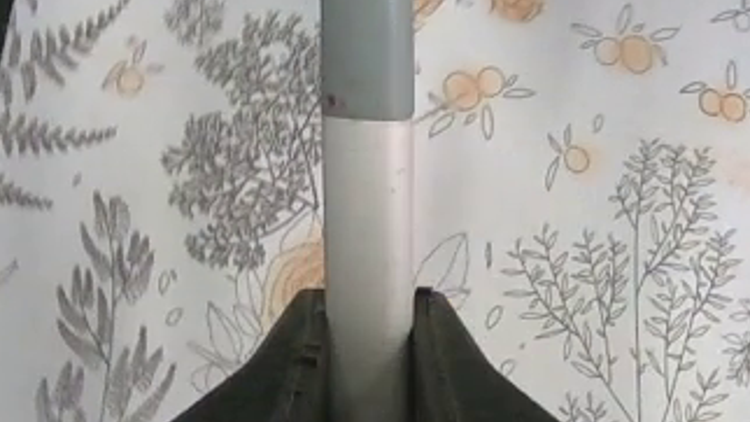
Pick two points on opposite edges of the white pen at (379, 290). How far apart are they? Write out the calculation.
True size ≈ 1.2 cm
Edges: (327, 290), (413, 290)
Size in the image = 413 - 327 = 86 px
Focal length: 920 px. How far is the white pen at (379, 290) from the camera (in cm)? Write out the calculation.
Distance from the camera = focal length × true size / size in the image = 920 × 1.2 / 86 = 12.8 cm
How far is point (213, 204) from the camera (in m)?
0.270
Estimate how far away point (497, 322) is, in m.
0.274
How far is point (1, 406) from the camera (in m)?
0.249
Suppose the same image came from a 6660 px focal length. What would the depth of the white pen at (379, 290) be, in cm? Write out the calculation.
Distance from the camera = focal length × true size / size in the image = 6660 × 1.2 / 86 = 92.9 cm
